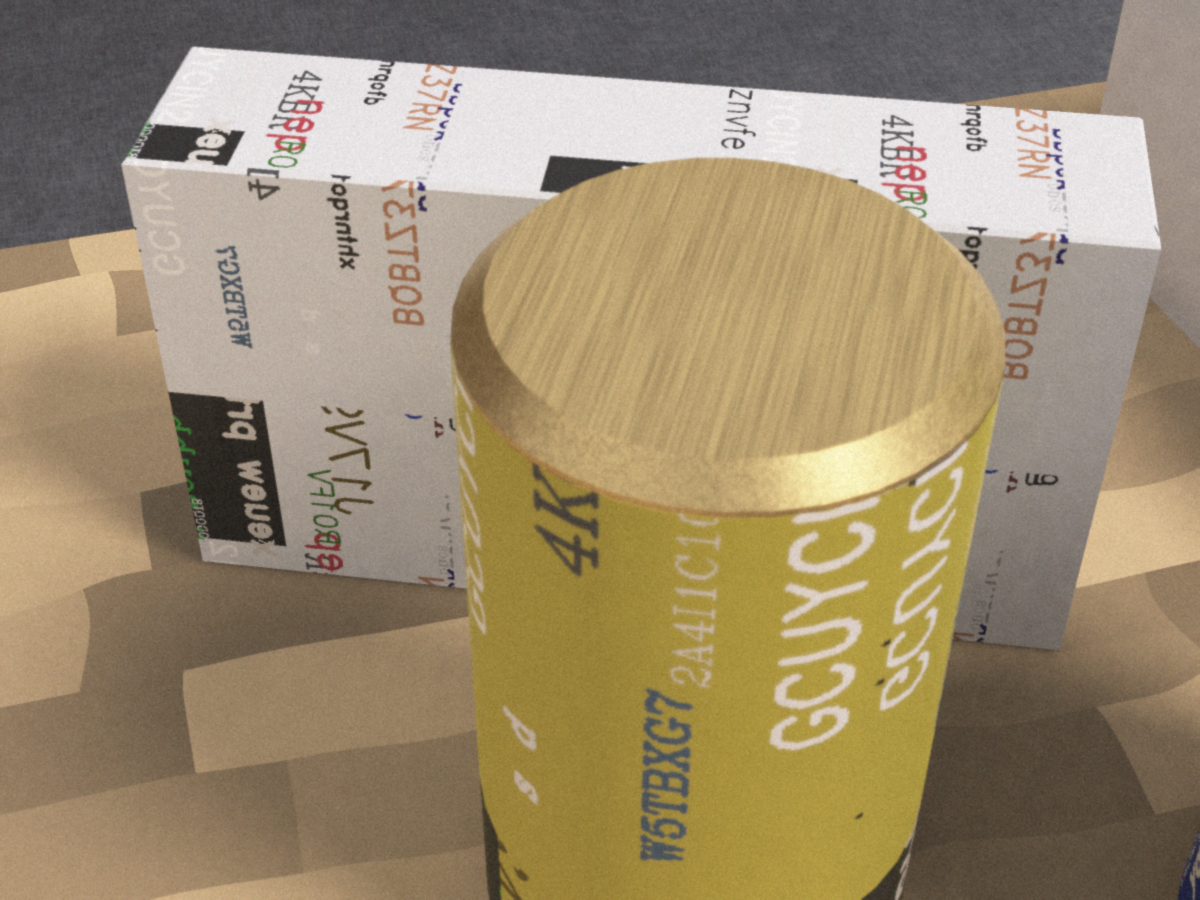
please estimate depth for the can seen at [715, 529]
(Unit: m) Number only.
0.197
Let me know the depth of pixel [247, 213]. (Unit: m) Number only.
0.296
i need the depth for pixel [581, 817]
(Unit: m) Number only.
0.240
